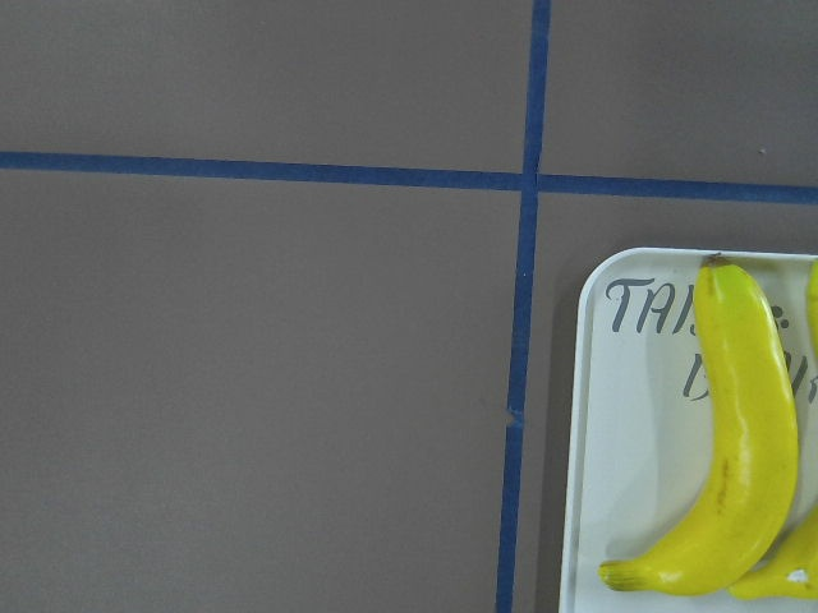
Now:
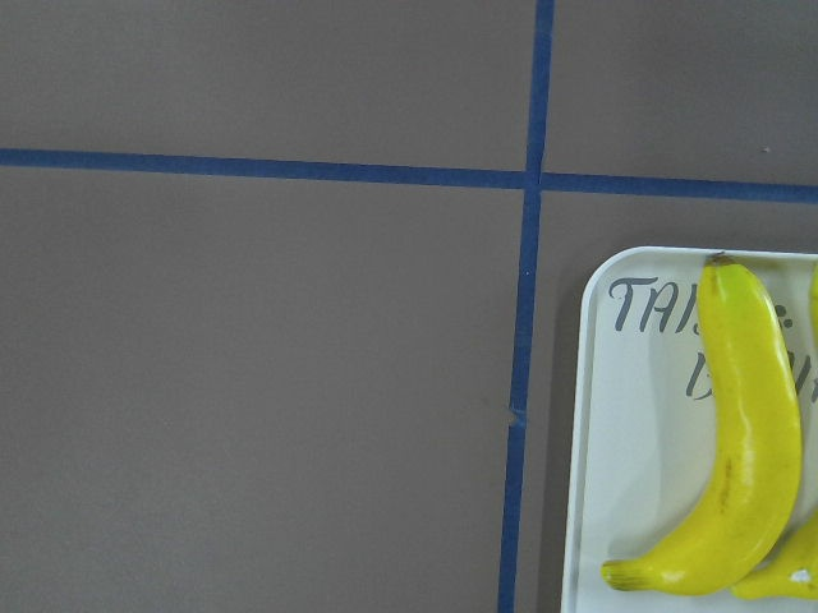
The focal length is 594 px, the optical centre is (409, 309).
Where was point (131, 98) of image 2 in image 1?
[129, 101]
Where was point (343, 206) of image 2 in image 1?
[340, 208]
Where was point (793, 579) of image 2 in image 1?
[790, 579]
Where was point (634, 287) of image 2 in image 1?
[631, 288]
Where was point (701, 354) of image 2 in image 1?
[697, 355]
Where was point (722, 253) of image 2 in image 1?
[719, 254]
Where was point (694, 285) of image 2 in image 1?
[691, 286]
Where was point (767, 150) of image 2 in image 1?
[763, 151]
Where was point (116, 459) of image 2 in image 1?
[115, 460]
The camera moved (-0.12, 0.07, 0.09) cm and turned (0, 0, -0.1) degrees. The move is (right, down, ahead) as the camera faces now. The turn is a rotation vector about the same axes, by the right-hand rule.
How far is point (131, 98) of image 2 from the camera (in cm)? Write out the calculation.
Match in image 1: (129, 101)
Lens distortion: small
Corrected for the turn = (129, 101) rotated by (0, 0, 0.1) degrees = (129, 101)
Parallax in y = 101 - 98 = 3 px, too small to triangulate
Estimated depth: about 33.7 cm
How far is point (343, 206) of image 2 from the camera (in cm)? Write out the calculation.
Match in image 1: (340, 208)
Lens distortion: small
Corrected for the turn = (340, 208) rotated by (0, 0, 0.1) degrees = (340, 208)
Parallax in x = 340 - 343 = -3 px, too small to triangulate
Estimated depth: about 33.9 cm
